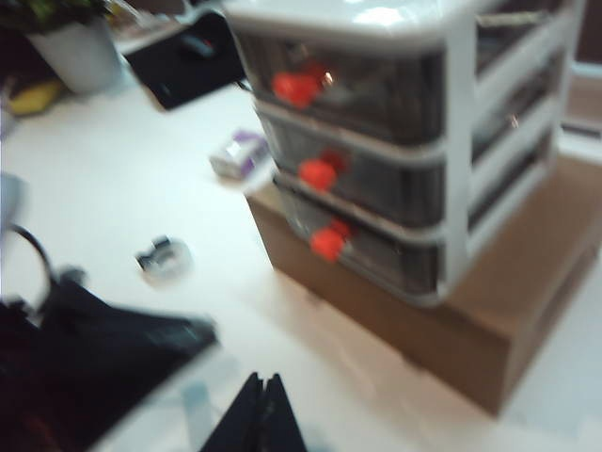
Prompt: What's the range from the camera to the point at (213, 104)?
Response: Approx. 731 mm

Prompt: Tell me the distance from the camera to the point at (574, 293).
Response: Approx. 336 mm

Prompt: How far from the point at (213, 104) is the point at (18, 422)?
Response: Approx. 622 mm

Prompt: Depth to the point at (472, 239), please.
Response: Approx. 260 mm

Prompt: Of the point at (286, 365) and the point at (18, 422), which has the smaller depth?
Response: The point at (18, 422)

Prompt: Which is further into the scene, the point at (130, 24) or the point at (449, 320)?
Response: The point at (130, 24)

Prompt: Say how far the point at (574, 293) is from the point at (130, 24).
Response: Approx. 1202 mm

